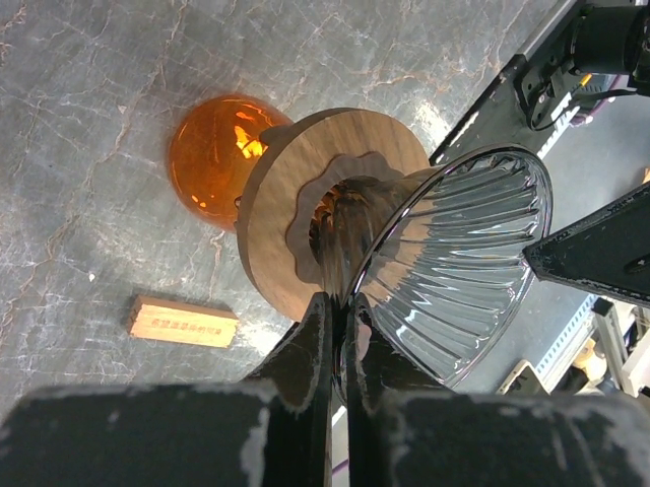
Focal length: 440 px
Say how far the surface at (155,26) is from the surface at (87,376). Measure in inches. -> about 9.0in
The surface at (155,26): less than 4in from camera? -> no
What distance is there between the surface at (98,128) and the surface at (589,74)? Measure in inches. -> about 19.4in
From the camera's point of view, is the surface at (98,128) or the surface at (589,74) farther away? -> the surface at (589,74)
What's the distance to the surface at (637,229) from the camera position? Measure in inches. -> about 6.0in
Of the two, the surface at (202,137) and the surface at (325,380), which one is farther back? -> the surface at (202,137)
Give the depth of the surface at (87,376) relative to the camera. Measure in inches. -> about 12.0in
